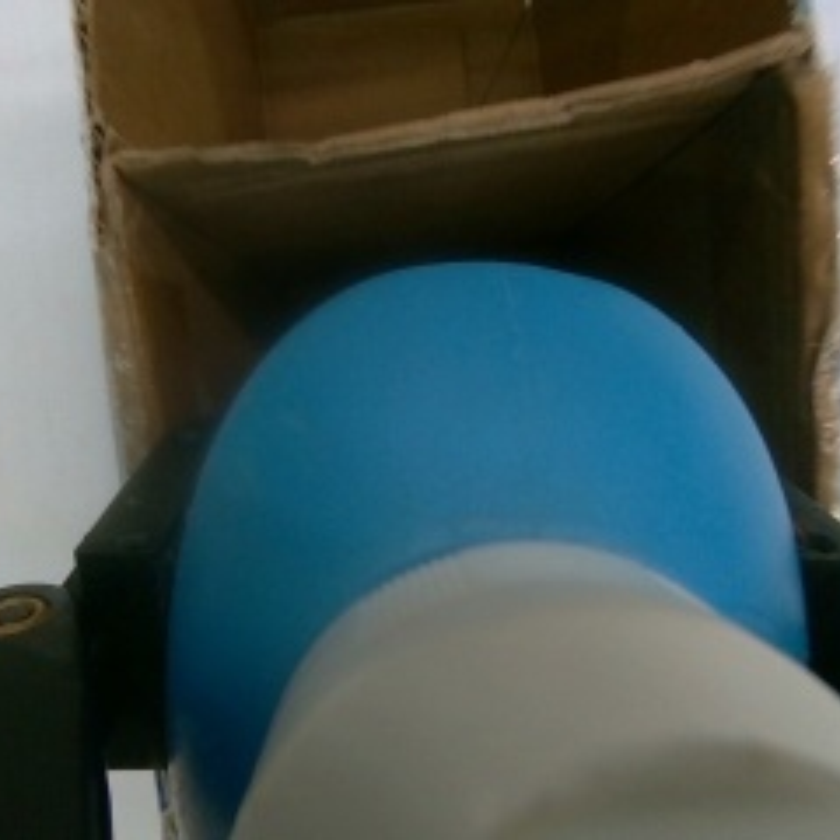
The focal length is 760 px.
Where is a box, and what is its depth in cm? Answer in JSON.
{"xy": [561, 183], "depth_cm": 14.2}
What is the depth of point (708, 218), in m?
0.128
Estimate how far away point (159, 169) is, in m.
0.104
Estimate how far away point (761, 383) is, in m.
0.118
